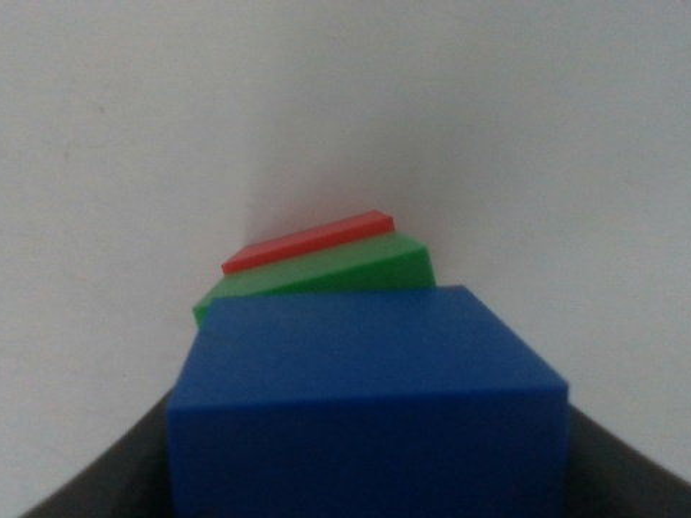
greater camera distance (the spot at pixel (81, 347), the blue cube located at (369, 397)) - The spot at pixel (81, 347).
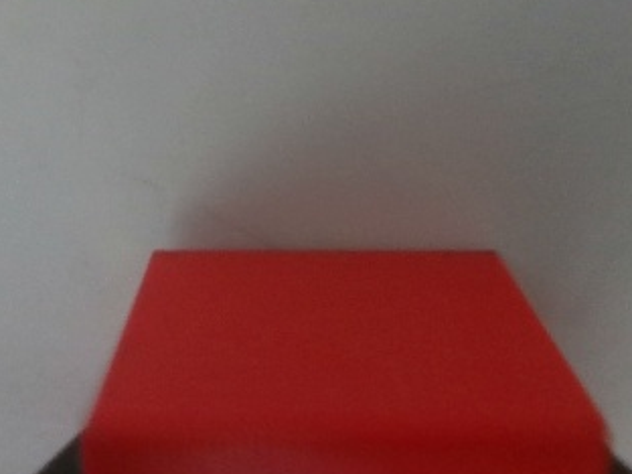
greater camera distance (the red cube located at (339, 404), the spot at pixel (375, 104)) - The spot at pixel (375, 104).
